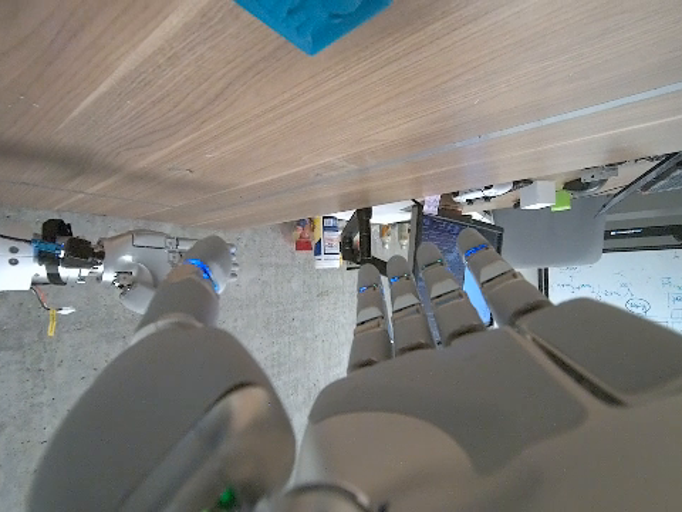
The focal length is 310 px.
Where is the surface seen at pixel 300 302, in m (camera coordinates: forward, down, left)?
(1.443, 0.198, 0.187)

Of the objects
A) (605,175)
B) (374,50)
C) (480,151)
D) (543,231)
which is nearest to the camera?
(374,50)

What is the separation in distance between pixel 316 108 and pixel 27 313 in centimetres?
83.1

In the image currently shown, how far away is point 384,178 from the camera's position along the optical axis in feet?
1.973

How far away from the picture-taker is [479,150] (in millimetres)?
475

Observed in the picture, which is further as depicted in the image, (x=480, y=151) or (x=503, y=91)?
(x=480, y=151)

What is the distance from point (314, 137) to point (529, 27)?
246mm

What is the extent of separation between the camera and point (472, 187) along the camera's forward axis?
0.669 metres

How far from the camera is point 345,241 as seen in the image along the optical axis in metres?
1.127

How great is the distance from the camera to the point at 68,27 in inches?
9.12

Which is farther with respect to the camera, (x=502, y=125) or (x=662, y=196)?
(x=662, y=196)

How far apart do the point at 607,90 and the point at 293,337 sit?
1.271 m

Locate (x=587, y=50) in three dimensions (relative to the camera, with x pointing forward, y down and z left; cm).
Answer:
(27.1, -15.7, -20.6)

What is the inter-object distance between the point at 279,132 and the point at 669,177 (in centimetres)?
105.3

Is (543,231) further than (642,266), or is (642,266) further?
(642,266)

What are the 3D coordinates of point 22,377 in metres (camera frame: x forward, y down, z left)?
(0.698, 0.253, 0.719)

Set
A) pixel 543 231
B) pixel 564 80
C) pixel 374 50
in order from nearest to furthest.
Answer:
1. pixel 374 50
2. pixel 564 80
3. pixel 543 231

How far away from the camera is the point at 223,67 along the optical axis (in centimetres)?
27.9

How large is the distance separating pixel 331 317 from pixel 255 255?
0.559 m

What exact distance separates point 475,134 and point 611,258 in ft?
5.923

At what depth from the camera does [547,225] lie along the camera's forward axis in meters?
1.361

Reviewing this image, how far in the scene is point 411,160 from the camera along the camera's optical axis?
0.508 m

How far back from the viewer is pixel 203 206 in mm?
783
